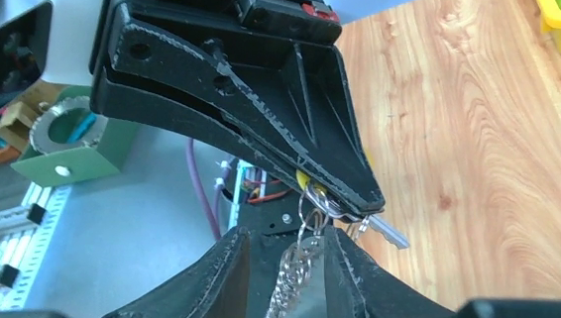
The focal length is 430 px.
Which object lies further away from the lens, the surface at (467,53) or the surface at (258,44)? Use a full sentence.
Of the two, the surface at (467,53) and the surface at (258,44), the farther is the surface at (467,53).

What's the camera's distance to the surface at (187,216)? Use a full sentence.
As far as I can tell, the surface at (187,216) is 55.4 cm from the camera.

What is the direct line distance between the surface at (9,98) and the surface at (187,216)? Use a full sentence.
Going straight from the surface at (9,98) to the surface at (187,216) covers 40.3 cm.

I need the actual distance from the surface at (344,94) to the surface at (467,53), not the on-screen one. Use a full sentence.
A straight line from the surface at (344,94) to the surface at (467,53) would be 38.3 cm long.

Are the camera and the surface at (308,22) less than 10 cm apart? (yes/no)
No.

